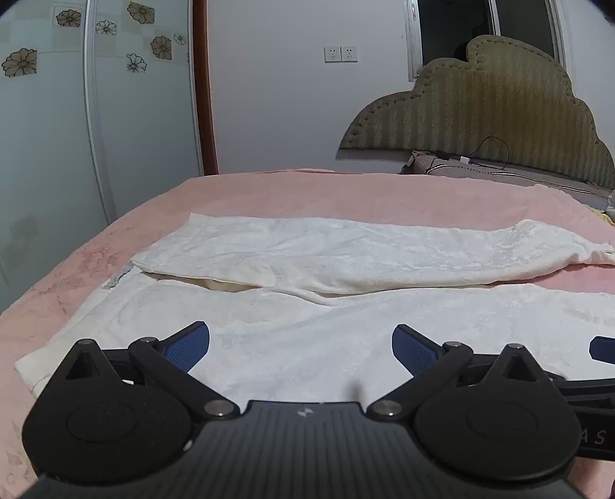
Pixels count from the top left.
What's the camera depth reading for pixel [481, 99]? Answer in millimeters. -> around 1093 mm
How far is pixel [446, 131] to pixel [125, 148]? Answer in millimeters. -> around 1505 mm
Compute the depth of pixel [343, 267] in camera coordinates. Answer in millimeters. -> around 331 mm
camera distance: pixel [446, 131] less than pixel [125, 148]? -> nope
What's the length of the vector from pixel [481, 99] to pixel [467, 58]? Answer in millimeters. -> around 239 mm
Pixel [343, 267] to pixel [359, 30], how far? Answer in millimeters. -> around 1458 mm
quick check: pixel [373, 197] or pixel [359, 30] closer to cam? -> pixel [373, 197]
